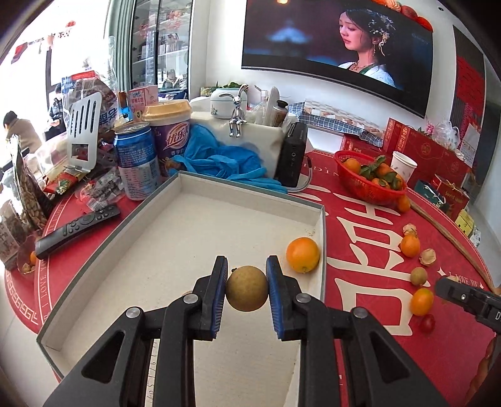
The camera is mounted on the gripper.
### In the real world, how wide is the orange?
1.4 inches, roughly.

### Depth to the shallow white box, please.
Around 8.1 inches.

### What's the distance between the orange @ (302,254) and the round brown-green fruit @ (247,288)?
Just about 3.8 inches.

### Who's farther from the camera here, the round brown-green fruit or the orange?
I think the orange.

